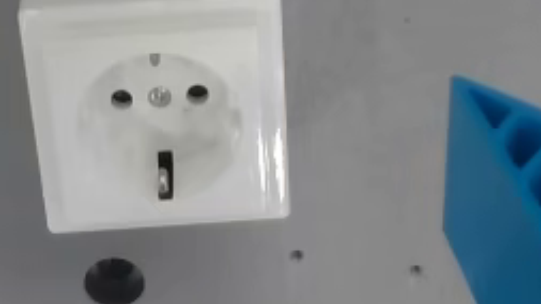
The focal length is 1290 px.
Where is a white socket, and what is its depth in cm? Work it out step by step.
Pixel: (152, 46)
Edge pixels: (31, 88), (280, 71)
Span in the image = √((280 − 31)² + (88 − 71)²) = 250 px
True span ≈ 5.9 cm
Distance from the camera = focal length × true span ÷ span in the image = 1290 × 5.9 ÷ 250 = 30.4 cm
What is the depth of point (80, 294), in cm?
38.9
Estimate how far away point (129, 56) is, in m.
0.304
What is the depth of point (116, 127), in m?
0.325
